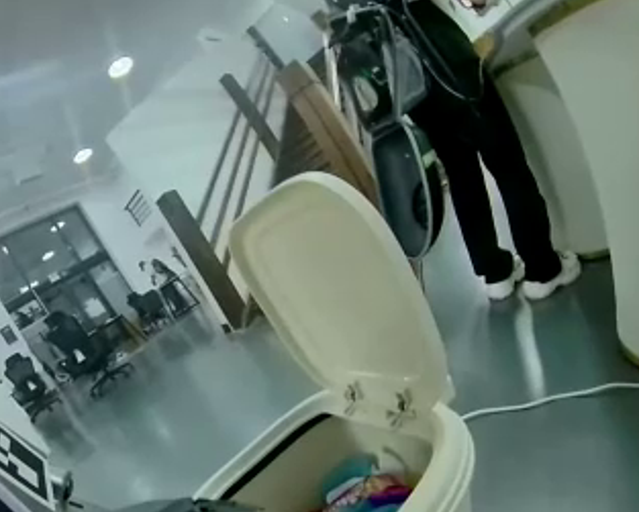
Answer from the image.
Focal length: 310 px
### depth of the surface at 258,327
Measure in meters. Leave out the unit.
2.50

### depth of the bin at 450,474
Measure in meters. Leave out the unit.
0.21

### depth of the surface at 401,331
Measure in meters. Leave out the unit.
0.28

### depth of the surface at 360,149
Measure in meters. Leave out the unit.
1.76

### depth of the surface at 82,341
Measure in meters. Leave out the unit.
2.68

